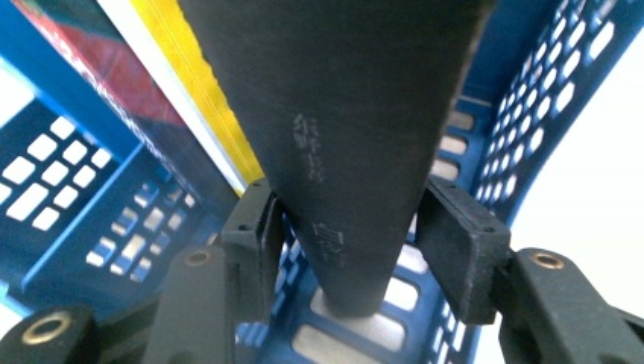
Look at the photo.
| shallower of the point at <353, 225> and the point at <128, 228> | The point at <353, 225> |
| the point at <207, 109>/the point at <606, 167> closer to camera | The point at <207, 109> |
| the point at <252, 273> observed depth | 7 cm |
